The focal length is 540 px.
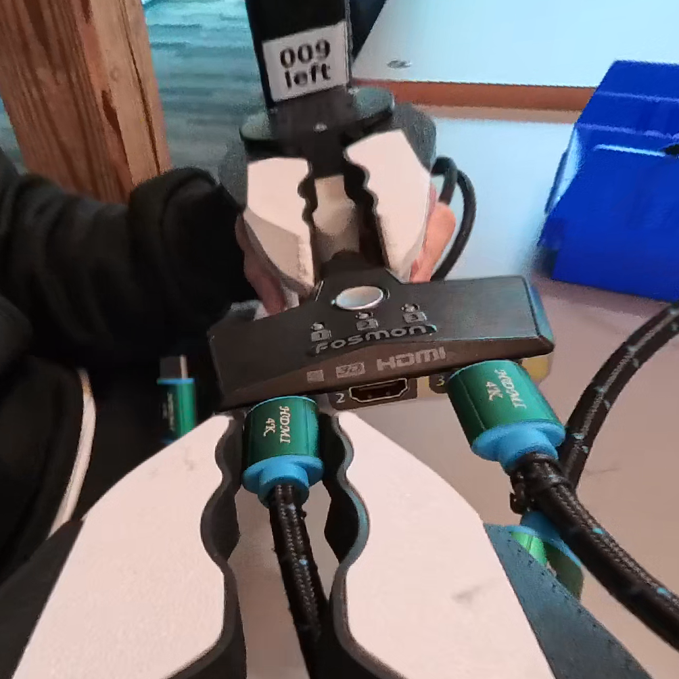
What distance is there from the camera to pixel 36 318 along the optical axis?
1.227 ft

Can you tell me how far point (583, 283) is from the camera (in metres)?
0.48

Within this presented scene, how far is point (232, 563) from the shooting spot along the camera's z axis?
0.26 meters

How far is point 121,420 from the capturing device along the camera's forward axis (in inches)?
15.33

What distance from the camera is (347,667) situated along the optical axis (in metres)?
0.06

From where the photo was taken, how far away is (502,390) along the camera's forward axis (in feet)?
0.44

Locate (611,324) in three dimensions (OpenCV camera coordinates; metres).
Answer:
(0.196, -0.002, 0.439)

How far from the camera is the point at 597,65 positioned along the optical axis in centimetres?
86.7

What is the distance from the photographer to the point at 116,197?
0.90 metres

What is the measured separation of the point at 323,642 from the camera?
0.241ft
